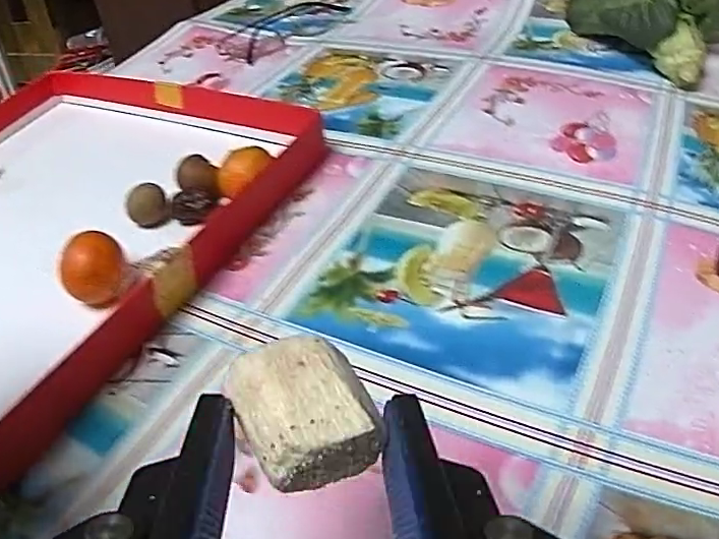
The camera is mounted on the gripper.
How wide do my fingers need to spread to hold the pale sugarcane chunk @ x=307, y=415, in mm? Approximately 23 millimeters.
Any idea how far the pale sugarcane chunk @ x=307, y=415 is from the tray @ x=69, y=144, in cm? Approximately 36.2 centimeters.
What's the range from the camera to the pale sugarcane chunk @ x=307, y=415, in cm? Approximately 10.9 centimeters.
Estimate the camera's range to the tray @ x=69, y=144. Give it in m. Approximately 0.413 meters.
